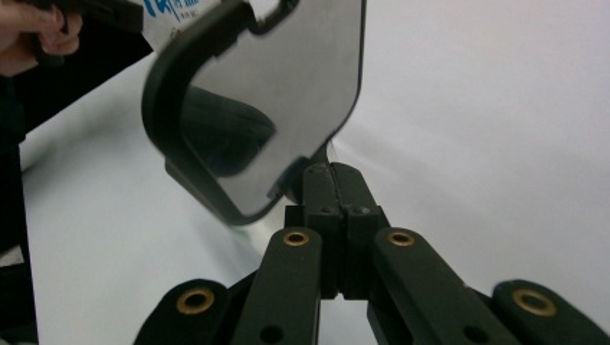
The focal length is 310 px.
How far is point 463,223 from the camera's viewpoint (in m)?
0.180

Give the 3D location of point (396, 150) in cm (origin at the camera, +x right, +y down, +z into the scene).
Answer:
(6.7, -1.6, 22.7)

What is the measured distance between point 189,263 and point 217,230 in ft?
0.098

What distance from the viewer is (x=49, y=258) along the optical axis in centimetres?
26.8

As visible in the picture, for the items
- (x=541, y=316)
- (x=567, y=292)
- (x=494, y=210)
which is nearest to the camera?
(x=541, y=316)

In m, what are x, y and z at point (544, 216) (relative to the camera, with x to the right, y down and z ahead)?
(0.131, 0.024, 0.169)

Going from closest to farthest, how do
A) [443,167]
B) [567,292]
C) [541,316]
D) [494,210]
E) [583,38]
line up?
[541,316], [567,292], [494,210], [443,167], [583,38]

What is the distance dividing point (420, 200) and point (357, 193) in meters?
0.118

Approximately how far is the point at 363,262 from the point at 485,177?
151 millimetres

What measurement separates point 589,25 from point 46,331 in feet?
1.535

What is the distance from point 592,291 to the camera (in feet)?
0.470

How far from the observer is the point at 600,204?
0.537 feet

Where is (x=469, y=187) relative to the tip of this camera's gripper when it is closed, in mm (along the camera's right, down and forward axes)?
(93, 3, 80)

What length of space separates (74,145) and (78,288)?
0.211m

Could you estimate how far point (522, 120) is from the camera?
21.0cm

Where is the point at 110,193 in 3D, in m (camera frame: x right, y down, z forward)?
(-0.186, 0.020, 0.297)

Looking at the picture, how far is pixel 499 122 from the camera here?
214mm

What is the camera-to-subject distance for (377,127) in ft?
0.807

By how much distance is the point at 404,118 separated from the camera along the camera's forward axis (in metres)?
0.243

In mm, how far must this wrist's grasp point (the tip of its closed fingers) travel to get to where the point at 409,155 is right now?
127

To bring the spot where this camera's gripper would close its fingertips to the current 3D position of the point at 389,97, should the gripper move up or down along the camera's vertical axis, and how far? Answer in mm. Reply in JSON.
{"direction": "up", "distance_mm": 70}

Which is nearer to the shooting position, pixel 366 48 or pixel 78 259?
pixel 78 259

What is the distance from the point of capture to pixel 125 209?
0.276 m

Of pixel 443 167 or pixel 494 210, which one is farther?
pixel 443 167

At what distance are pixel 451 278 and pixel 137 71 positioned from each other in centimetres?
50.3

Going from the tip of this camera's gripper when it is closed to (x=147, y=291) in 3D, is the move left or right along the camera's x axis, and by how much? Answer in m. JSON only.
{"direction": "left", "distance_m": 0.119}

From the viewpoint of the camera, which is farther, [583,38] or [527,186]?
[583,38]
